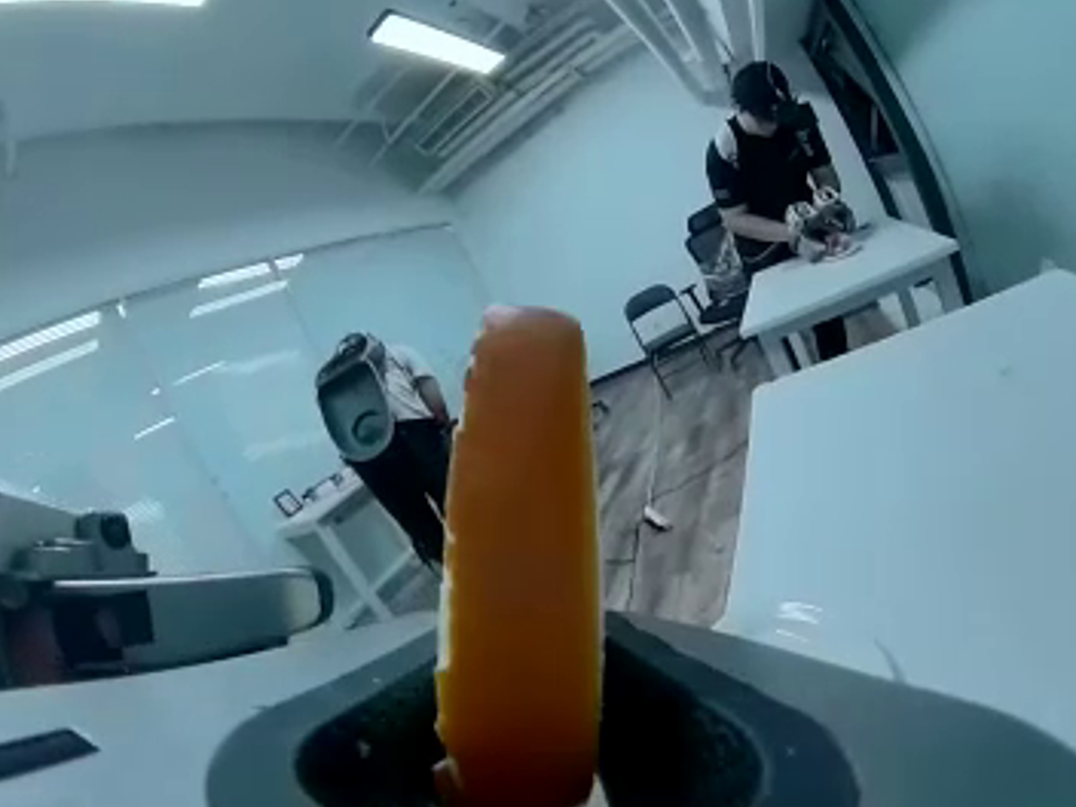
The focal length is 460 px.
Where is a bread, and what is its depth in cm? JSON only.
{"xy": [521, 554], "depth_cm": 7.0}
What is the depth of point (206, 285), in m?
2.556
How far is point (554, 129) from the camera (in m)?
3.795
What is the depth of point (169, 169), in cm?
241.4
